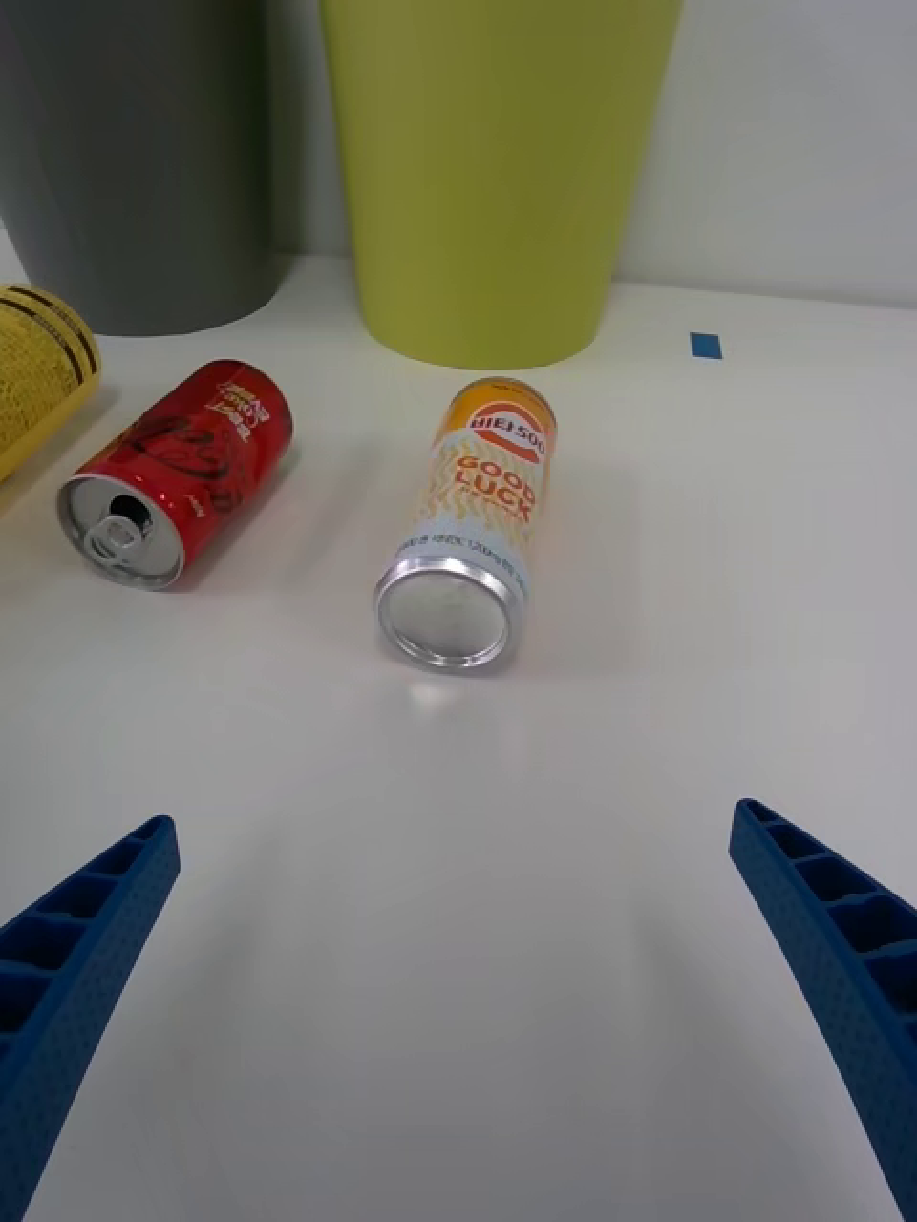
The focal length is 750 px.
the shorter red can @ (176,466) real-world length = 11 cm
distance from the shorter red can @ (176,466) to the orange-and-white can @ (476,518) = 12 cm
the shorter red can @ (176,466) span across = 5 cm
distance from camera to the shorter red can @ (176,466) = 28 cm
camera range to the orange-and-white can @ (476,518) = 26 cm
